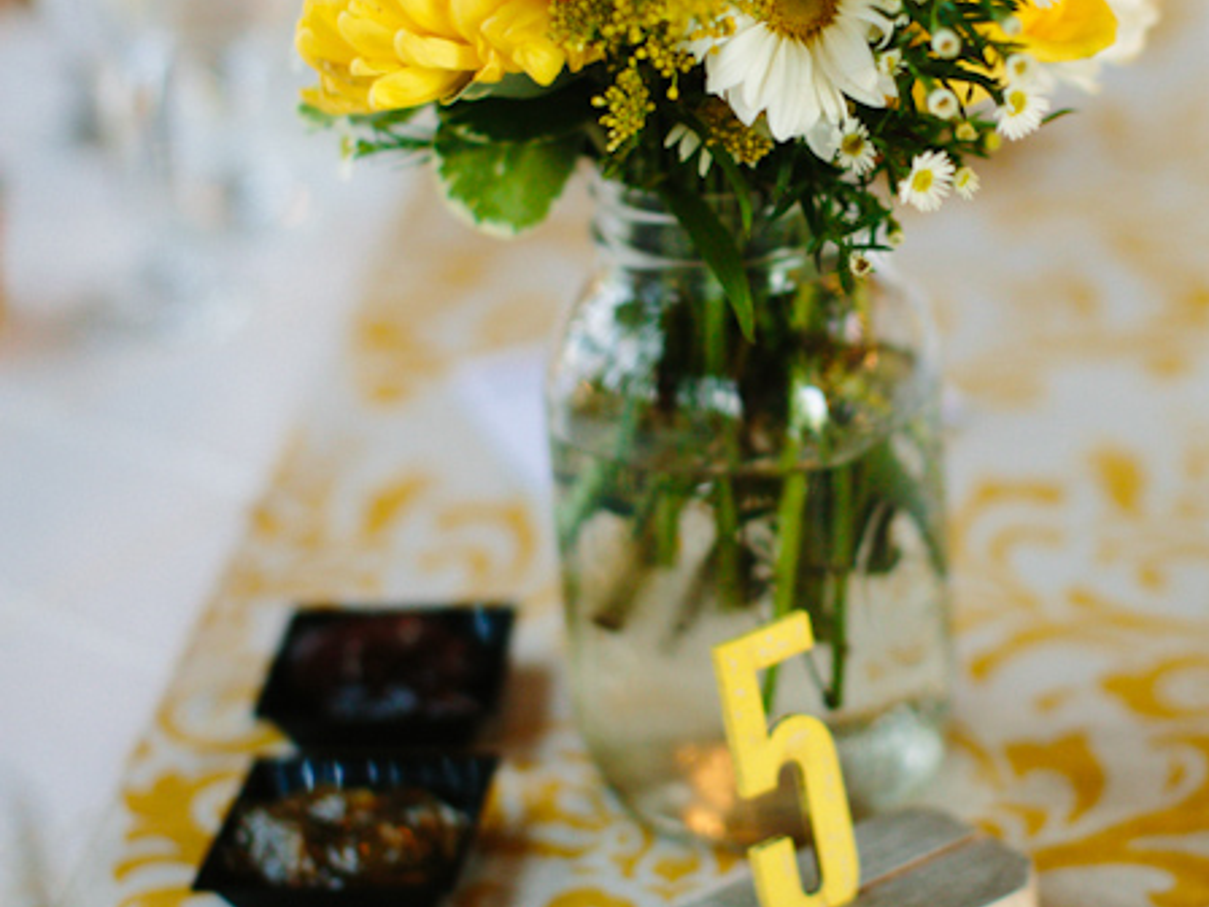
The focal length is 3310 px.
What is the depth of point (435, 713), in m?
0.82
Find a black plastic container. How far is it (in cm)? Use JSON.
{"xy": [346, 838], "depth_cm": 76.3}
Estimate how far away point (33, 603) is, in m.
0.90
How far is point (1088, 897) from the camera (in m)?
0.75
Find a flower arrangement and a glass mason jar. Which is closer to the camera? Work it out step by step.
Flower arrangement: pixel (716, 74), depth ≈ 67.1 cm
Glass mason jar: pixel (748, 519), depth ≈ 75.6 cm
Compare the depths: 67.1 < 75.6
Closer to the camera: flower arrangement
